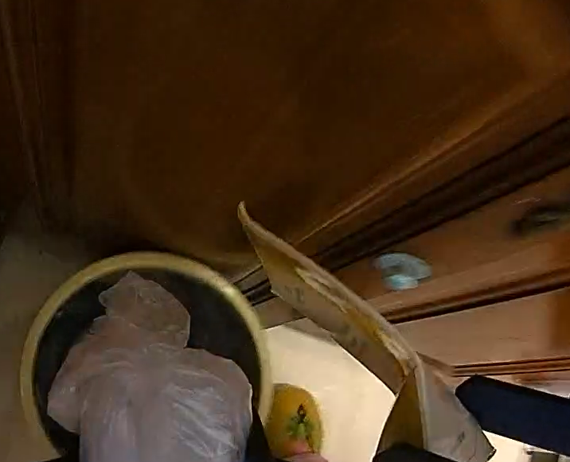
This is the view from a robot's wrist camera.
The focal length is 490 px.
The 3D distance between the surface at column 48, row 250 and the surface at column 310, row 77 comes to 512 mm.
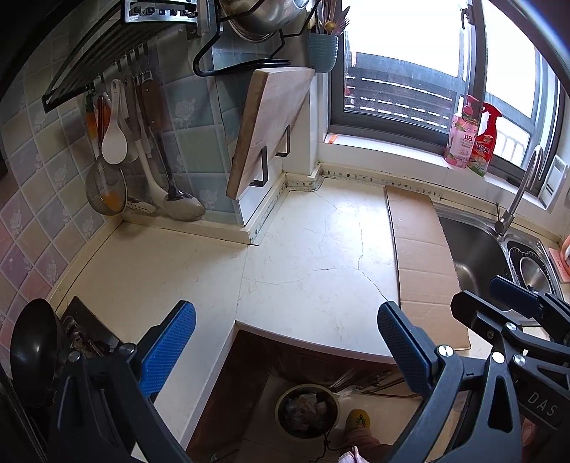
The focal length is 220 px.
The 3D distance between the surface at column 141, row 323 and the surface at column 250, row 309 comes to 237 mm.
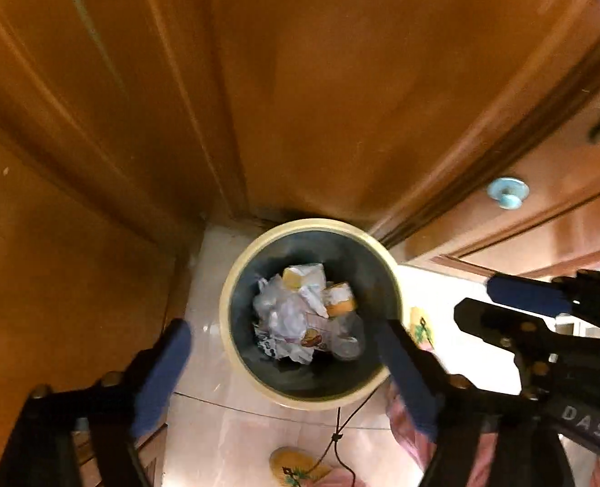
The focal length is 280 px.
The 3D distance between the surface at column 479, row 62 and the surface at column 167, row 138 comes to 280 mm.
